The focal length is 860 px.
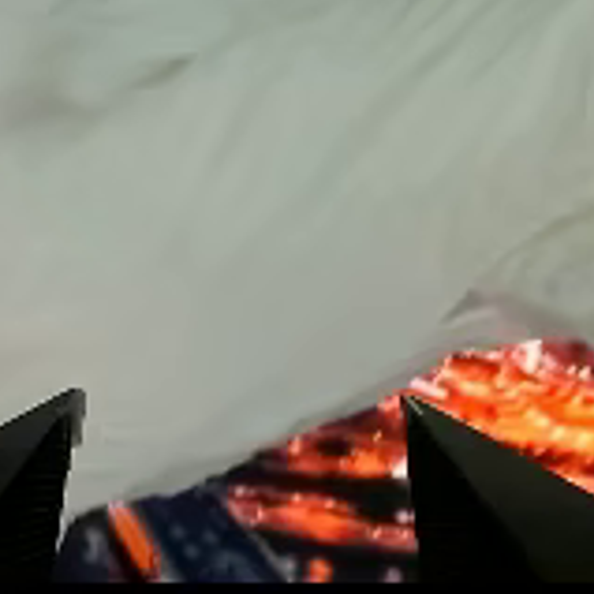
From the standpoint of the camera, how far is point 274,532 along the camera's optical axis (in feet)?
1.27

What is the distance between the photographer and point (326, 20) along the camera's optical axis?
0.36 metres

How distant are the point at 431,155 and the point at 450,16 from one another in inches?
2.17

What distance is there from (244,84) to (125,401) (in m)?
0.16

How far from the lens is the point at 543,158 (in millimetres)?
351

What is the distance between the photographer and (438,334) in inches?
14.39

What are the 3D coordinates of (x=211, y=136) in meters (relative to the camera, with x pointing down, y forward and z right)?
(-0.070, 0.374, -0.038)

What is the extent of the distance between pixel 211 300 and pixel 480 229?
11.8 cm

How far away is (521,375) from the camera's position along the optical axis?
358 millimetres

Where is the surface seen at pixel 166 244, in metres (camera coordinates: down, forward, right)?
(-0.024, 0.384, -0.059)

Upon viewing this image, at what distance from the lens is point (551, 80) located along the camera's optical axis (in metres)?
0.35

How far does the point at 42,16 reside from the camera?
1.339 ft

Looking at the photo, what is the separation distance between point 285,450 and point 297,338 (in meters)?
0.05

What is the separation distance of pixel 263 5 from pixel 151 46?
5.6cm

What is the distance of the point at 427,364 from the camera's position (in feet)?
1.21

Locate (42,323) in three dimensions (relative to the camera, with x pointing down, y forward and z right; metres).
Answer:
(0.013, 0.420, -0.127)

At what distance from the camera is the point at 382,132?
36.1 centimetres

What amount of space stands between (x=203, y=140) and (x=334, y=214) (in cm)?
6.7
